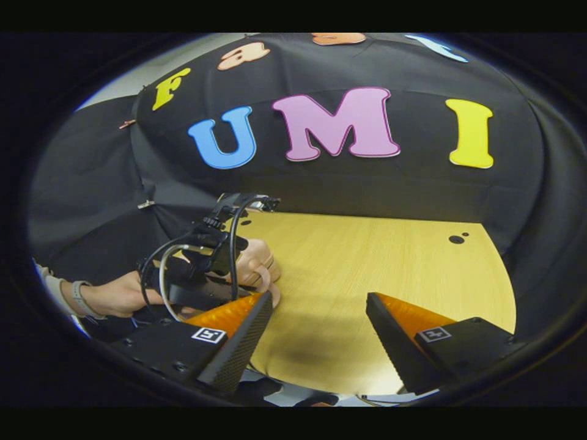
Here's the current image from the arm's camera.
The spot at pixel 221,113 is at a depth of 61 cm.
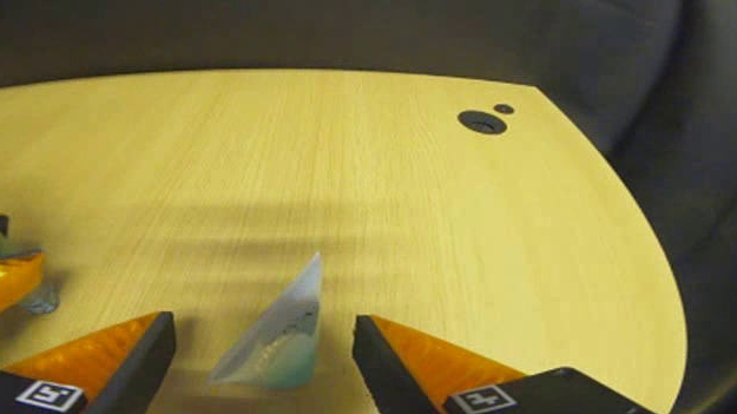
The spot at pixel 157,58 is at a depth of 39 cm.
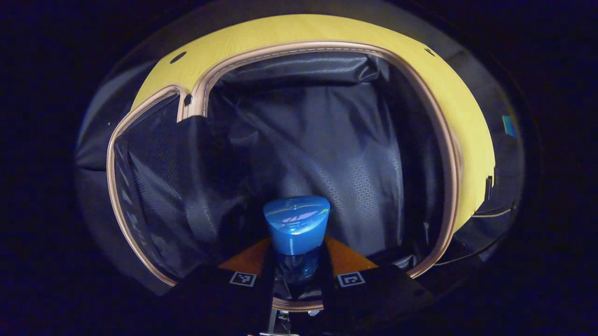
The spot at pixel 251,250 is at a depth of 10 cm.
